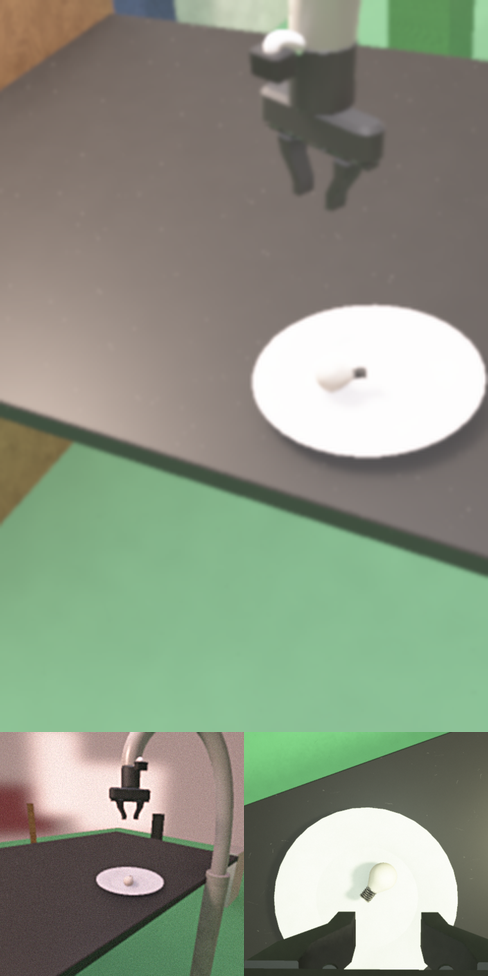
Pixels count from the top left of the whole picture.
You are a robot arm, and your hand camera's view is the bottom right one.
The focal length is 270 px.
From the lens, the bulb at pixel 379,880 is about 34 cm away.
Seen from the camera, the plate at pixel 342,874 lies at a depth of 38 cm.
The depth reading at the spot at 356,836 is 37 cm.
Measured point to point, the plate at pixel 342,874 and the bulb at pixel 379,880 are 6 cm apart.
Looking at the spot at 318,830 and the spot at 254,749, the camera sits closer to the spot at 318,830.
